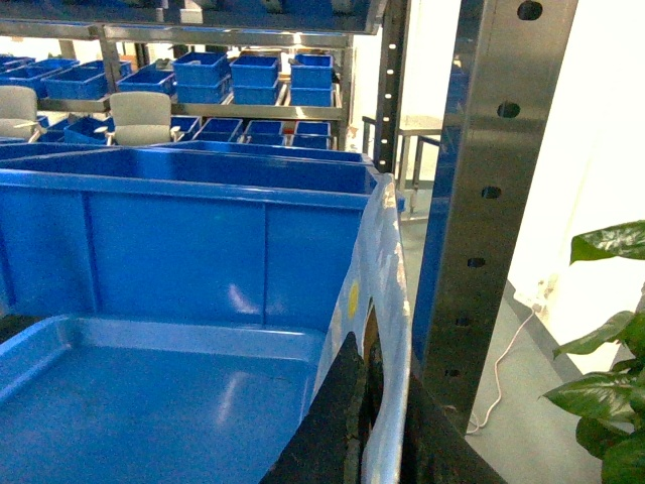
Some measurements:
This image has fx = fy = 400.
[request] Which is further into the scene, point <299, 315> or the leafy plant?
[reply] leafy plant
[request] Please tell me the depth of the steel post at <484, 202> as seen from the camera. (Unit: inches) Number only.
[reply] 10.0
